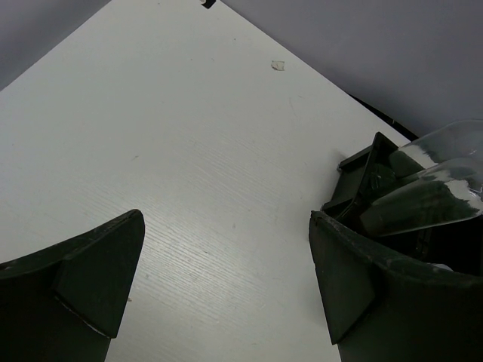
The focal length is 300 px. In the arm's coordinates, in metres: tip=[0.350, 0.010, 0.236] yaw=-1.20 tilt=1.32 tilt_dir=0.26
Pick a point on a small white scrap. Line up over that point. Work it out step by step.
Small white scrap: at (279, 65)
Spot straight below the gripper: (152, 270)
Error right in the image ≈ 0.177 m
Error up in the image ≈ 0.360 m
Image right, in the arm's axes = (cos(yaw), sin(yaw)) = (cos(-1.20), sin(-1.20)) = (0.362, -0.932)
Image up, in the arm's axes = (-sin(yaw), cos(yaw)) = (0.932, 0.362)
Move = error right · image right + error up · image up = 0.177 · (0.362, -0.932) + 0.360 · (0.932, 0.362) = (0.400, -0.035) m
New position = tip + move = (0.350, 0.010) + (0.400, -0.035) = (0.750, -0.025) m
Distance to move = √(0.400² + (-0.035)²) = 0.402 m
Lined up before moving (within 0.02 m)? 0.402 ≥ 0.02, so no
